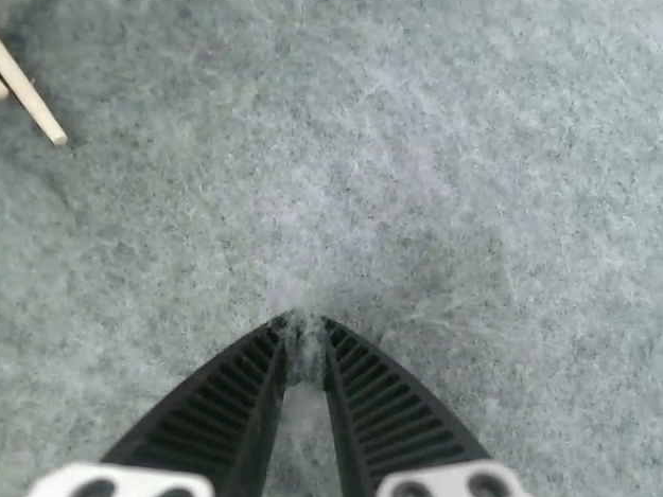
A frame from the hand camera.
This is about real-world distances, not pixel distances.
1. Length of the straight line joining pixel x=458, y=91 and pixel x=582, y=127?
Estimated: 7 cm.
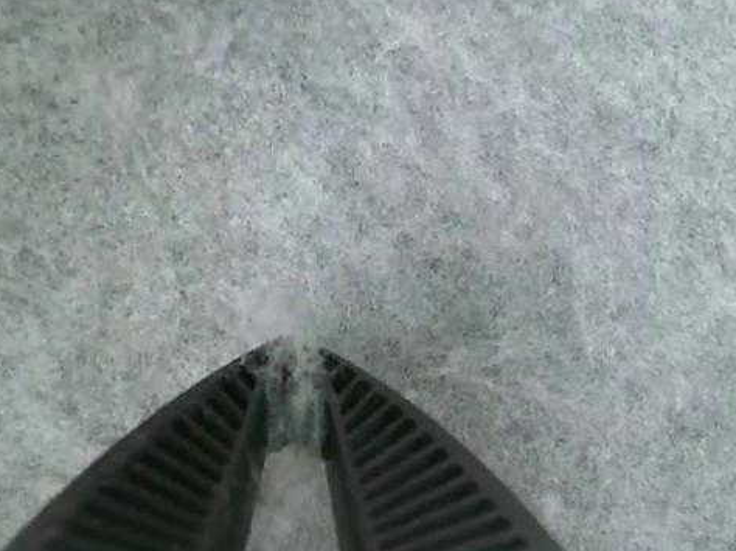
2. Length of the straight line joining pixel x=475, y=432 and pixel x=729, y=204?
Estimated: 13 cm.
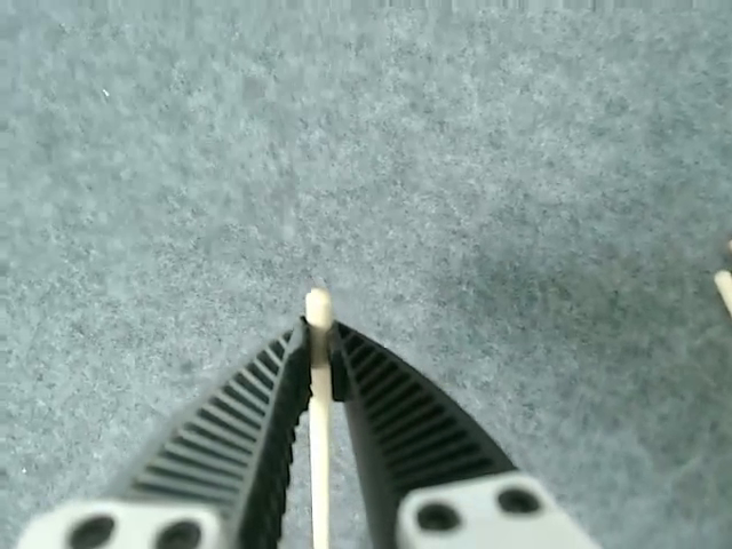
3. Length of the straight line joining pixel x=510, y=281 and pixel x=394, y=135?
Estimated: 8 cm.
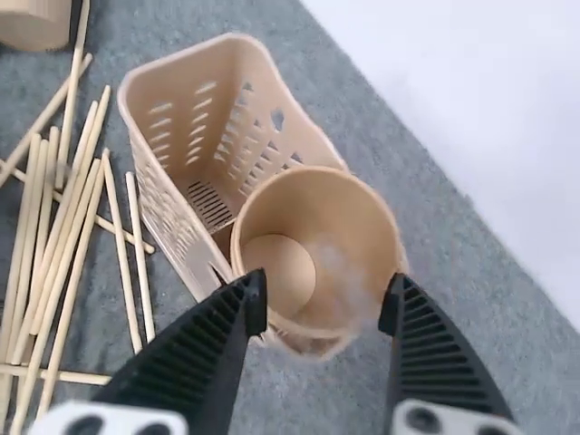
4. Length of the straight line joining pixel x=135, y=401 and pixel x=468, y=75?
Estimated: 41 cm.
